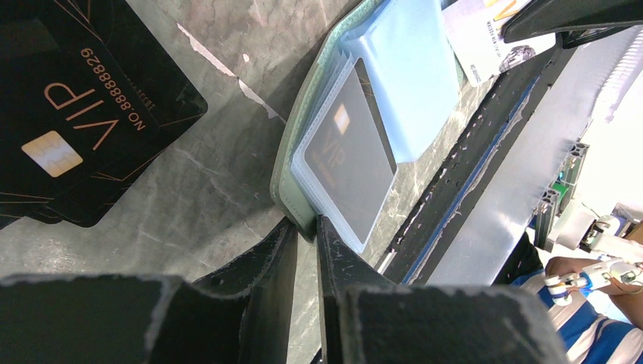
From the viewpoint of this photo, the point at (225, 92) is 120 millimeters away.
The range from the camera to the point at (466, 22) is 185 millimeters.
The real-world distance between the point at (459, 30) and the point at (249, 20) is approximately 135 millimeters.
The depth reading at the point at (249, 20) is 114 millimeters.
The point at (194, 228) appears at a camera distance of 135 millimeters.
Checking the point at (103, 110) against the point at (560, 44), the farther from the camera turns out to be the point at (560, 44).
